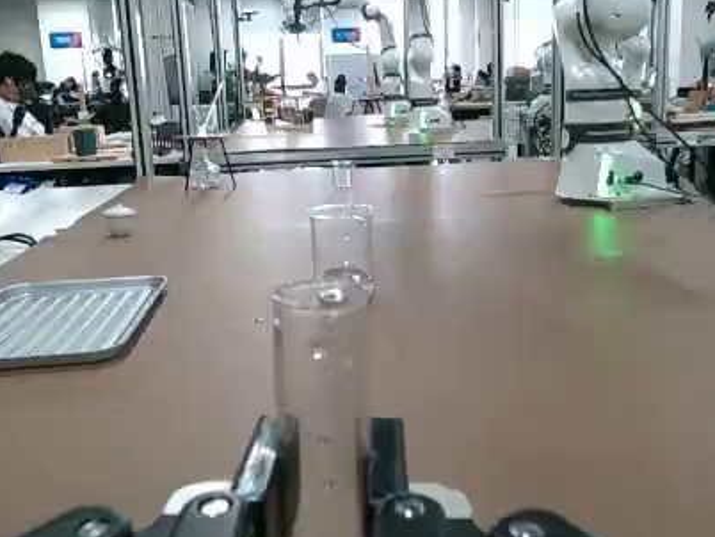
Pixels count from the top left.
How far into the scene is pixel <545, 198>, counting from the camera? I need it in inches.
About 52.5 inches.
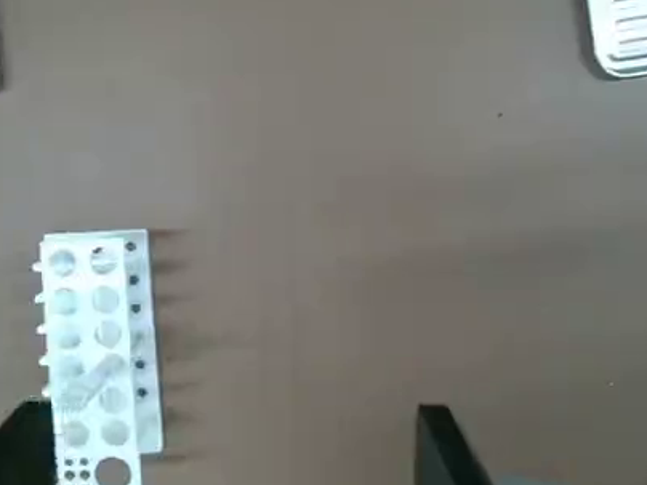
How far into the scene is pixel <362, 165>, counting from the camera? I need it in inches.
About 23.6 inches.
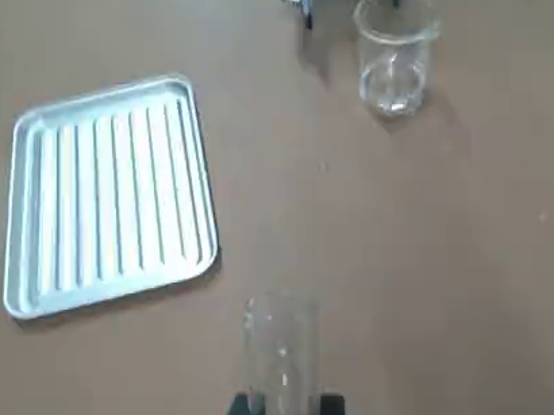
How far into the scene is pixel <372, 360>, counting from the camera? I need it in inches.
About 16.5 inches.
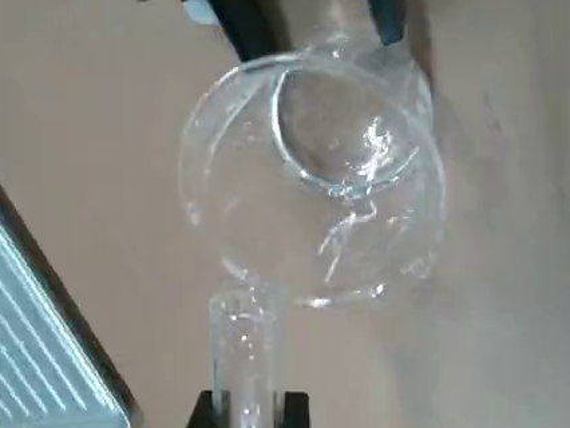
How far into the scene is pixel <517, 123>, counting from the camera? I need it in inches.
About 8.7 inches.
